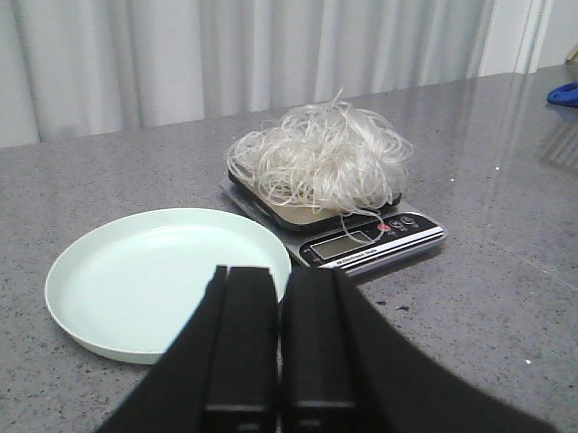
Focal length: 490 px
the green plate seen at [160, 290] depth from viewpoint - 38.7 cm
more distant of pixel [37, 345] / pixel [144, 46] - Pixel [144, 46]
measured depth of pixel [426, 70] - 99.0 cm
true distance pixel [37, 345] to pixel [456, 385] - 33.2 cm
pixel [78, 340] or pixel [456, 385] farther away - Pixel [78, 340]
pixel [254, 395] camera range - 7.6 cm
